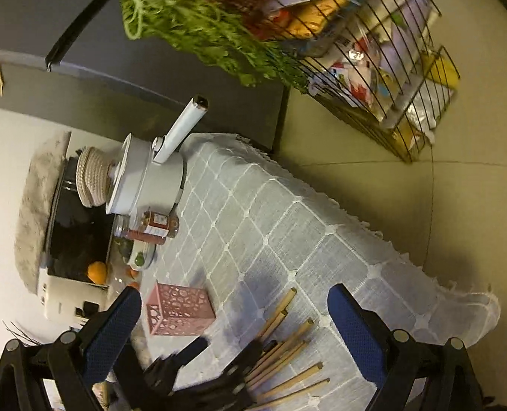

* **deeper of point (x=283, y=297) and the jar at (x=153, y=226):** The jar at (x=153, y=226).
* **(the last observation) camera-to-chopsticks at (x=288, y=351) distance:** 9.1 inches.
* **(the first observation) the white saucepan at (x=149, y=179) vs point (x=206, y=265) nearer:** Point (x=206, y=265).
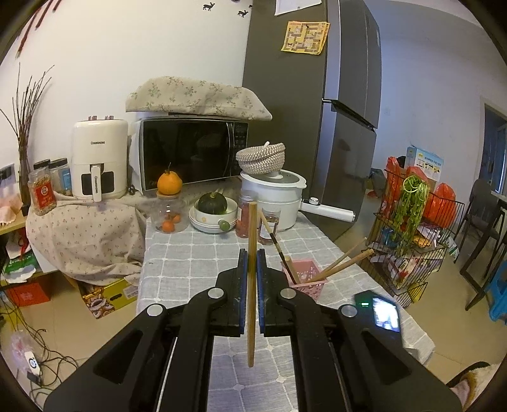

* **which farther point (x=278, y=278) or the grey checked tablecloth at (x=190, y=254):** The grey checked tablecloth at (x=190, y=254).
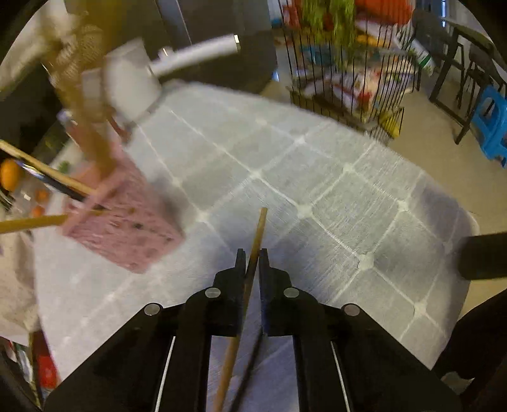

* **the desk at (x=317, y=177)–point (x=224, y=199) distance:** 4.0 inches.
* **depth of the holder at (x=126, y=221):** 4.6 inches.
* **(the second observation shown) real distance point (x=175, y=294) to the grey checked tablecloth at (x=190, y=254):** 6.2 inches.
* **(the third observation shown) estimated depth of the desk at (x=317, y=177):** 7.8 inches.
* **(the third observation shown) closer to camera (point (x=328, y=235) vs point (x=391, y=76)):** Point (x=328, y=235).
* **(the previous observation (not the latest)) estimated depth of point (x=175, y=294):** 14.9 inches.
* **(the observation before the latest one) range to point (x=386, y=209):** 25.0 inches.
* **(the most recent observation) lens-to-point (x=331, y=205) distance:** 7.0 inches.
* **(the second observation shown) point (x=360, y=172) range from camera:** 43.6 inches.
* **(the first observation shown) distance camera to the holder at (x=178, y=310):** 12.9 inches.
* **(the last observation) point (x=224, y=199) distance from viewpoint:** 8.0 inches.
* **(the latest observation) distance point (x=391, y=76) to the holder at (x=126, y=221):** 21.7 inches.
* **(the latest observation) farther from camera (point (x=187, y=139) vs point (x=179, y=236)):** Point (x=187, y=139).
